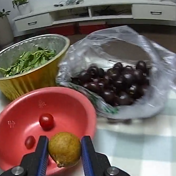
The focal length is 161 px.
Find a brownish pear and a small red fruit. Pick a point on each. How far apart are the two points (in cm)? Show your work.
Brownish pear: at (64, 149), depth ≈ 10.6 cm
Small red fruit: at (29, 141), depth ≈ 29.7 cm
Gap across the image ≈ 8.0 cm
Depth gap = 29.7 - 10.6 = 19.1 cm
Straight-line distance = sqrt(gap across the image^2 + depth gap^2) = sqrt(8.0^2 + 19.1^2) = 20.7 cm
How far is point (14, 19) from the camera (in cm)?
188.2
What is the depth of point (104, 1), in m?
1.540
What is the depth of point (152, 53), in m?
0.214
